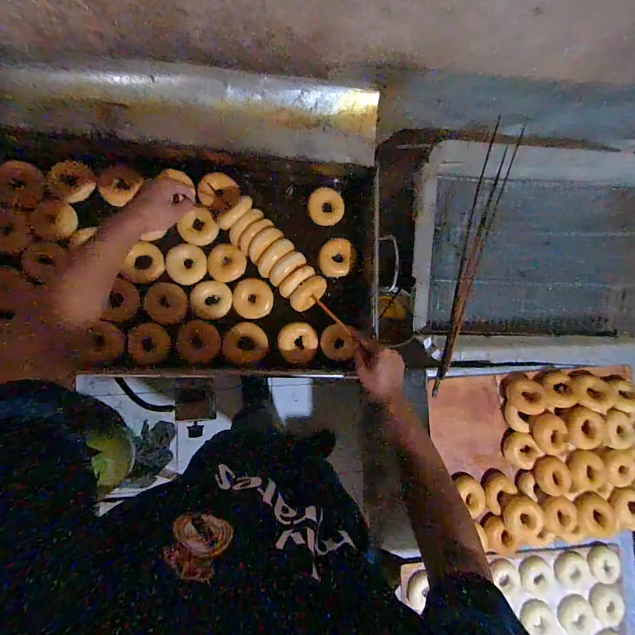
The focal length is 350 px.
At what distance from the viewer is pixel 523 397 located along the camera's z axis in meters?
0.90

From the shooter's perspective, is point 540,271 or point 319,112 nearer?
point 319,112

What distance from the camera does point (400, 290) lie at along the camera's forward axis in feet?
2.63

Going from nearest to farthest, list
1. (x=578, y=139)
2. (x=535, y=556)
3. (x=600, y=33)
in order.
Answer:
(x=600, y=33)
(x=578, y=139)
(x=535, y=556)

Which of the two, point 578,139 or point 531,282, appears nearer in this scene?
point 578,139

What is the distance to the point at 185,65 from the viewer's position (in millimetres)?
669

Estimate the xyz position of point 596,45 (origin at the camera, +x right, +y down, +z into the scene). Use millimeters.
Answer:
(504, -491, 633)

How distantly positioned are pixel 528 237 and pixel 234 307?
2.487 ft

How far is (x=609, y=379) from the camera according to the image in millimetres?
918

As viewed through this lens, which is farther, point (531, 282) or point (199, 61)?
point (531, 282)

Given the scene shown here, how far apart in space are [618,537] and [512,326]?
58.5 centimetres

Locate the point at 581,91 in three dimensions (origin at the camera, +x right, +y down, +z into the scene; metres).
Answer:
(0.514, -0.440, 0.683)

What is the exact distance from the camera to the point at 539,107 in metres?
0.73

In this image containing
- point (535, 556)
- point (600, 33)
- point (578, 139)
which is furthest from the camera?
point (535, 556)

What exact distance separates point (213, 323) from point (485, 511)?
0.79 m

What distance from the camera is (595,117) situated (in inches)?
27.18

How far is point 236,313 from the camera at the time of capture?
802mm

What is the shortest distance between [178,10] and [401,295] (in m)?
0.69

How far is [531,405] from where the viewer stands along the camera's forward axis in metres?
0.90

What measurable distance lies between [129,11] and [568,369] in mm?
1191

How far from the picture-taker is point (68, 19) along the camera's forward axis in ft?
1.82

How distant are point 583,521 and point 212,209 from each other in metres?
1.17

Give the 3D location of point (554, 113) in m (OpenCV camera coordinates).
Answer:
(0.490, -0.423, 0.725)
